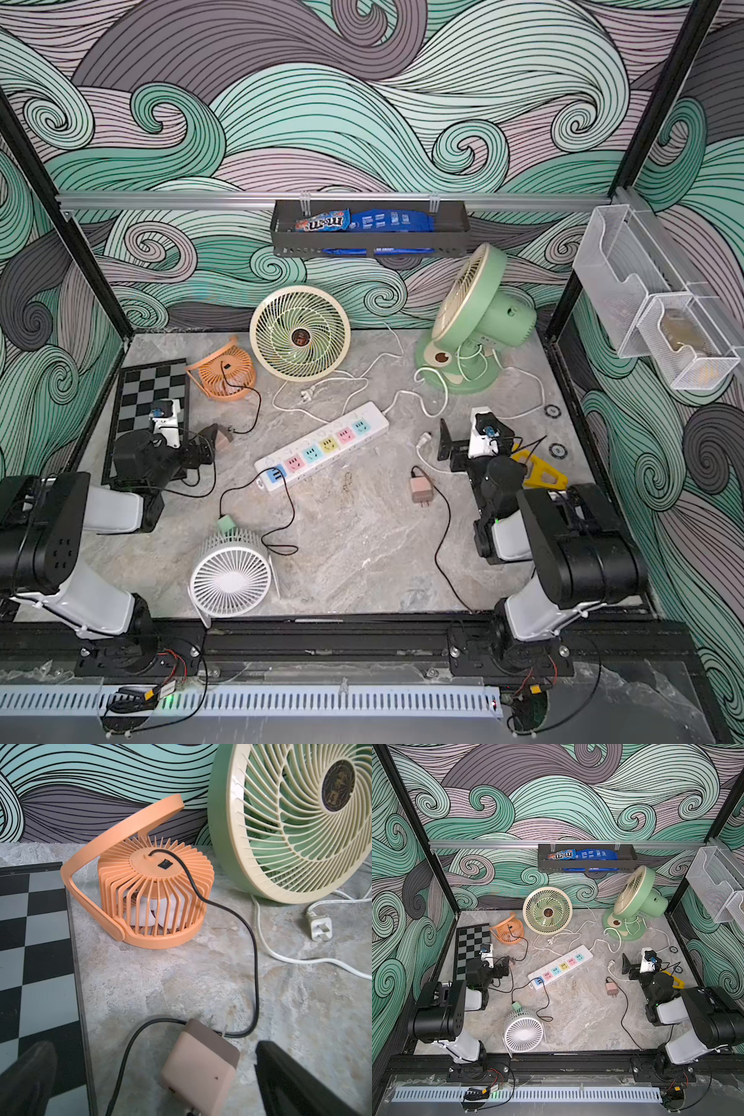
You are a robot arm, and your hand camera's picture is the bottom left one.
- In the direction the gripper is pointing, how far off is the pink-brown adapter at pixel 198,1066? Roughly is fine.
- 2 cm
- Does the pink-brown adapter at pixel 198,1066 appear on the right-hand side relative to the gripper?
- Yes
